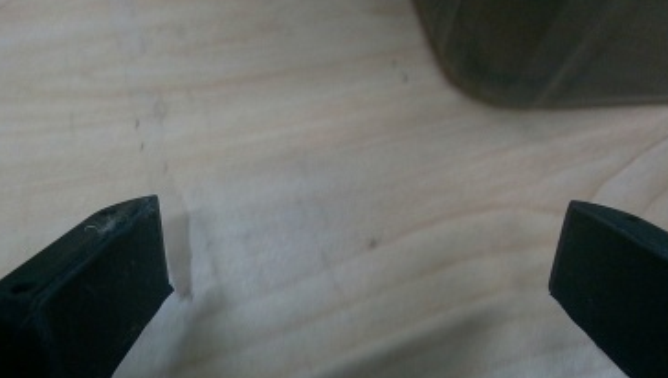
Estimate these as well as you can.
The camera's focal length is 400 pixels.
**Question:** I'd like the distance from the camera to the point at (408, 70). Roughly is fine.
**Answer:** 157 mm

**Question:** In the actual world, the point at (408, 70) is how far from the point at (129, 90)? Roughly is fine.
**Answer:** 105 mm

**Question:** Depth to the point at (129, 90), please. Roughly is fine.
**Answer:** 144 mm

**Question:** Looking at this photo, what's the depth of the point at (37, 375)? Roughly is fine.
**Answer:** 55 mm

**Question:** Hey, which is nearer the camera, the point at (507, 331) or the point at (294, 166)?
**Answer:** the point at (507, 331)

